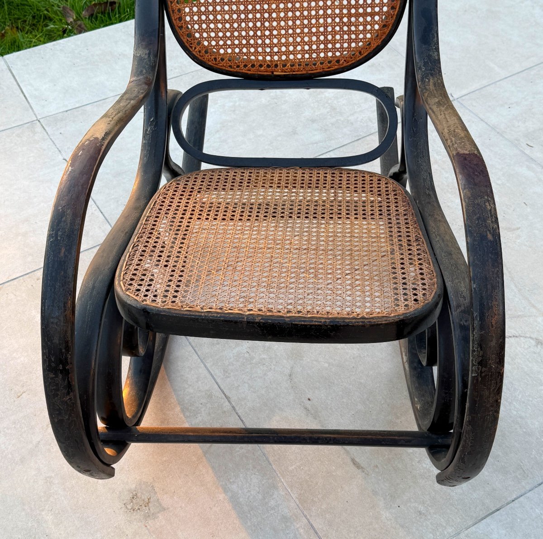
### is the cane seat nearer to camera compared to the surface at <311, 58>
Yep

### Could you work out the distance between the horizontal stretcher bar at <269, 437> and the bent wood loop at <284, 85>?
2.0 ft

### How much distance separates the camera from the horizontal stretcher bar?
4.6 ft

### Depth to the bent wood loop at <284, 85>, please.
5.5 ft

